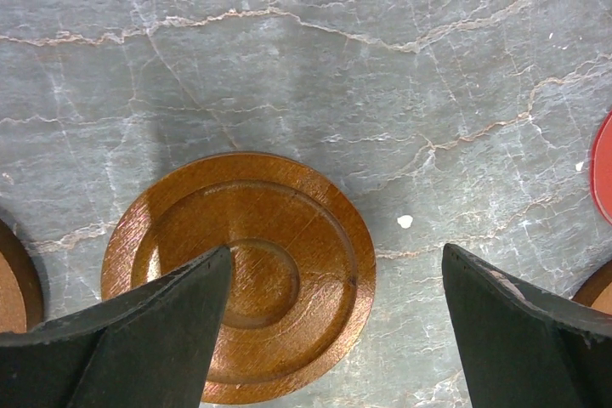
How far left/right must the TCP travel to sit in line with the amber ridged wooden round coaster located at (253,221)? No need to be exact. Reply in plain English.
Centering the tool tip on the amber ridged wooden round coaster located at (253,221) calls for a sideways translation of 3 centimetres left.
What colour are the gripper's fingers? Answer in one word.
Black
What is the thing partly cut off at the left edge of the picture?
A round brown object with a dark rim
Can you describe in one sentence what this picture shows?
A dark two-fingered gripper is held above a veined stone-like surface with a round brown ridged disc on it and parts of other round objects at the left and right edges.
